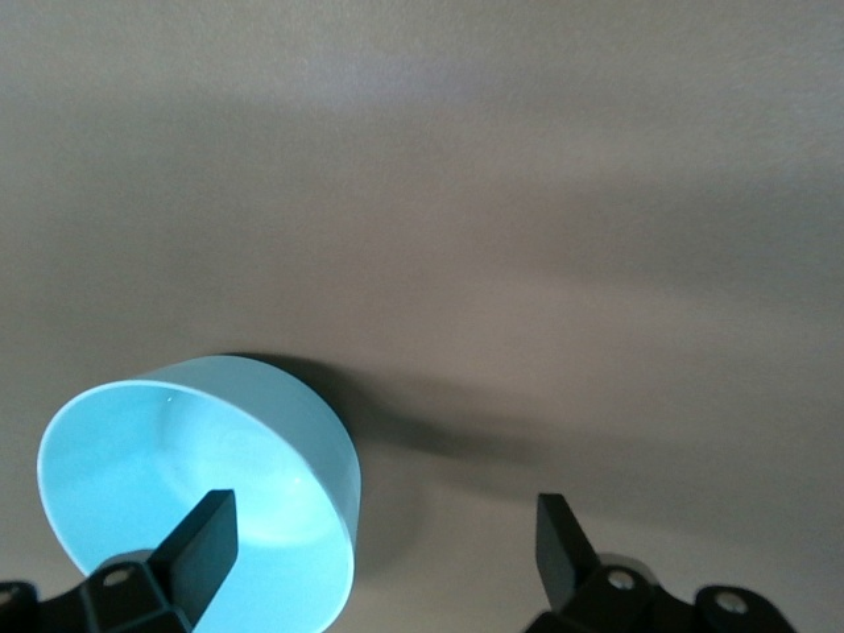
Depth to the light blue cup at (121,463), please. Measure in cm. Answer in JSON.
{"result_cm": 20.8}
